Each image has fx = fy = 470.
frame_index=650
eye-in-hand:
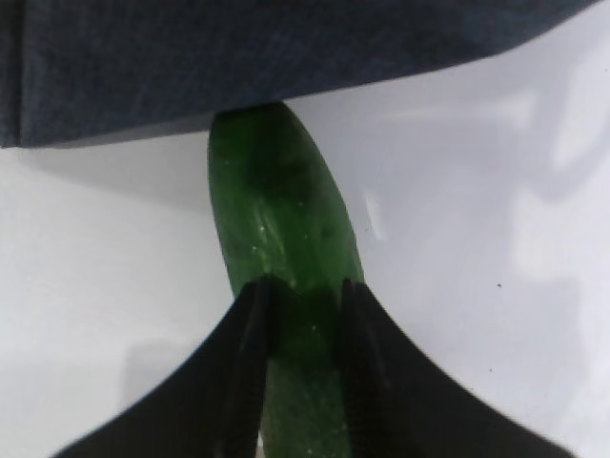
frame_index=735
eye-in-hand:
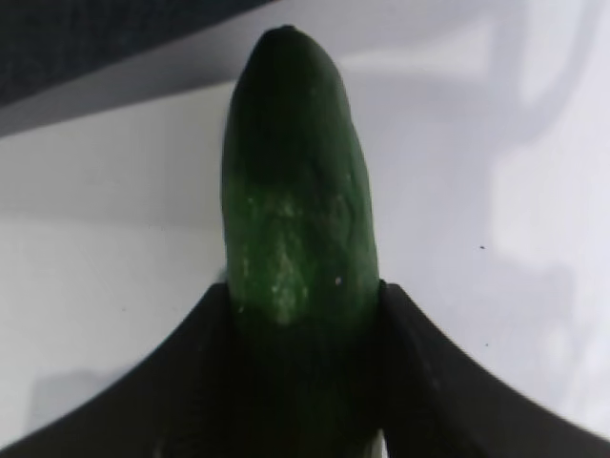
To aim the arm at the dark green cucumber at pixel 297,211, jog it 0.001 meters left and 0.036 meters up.
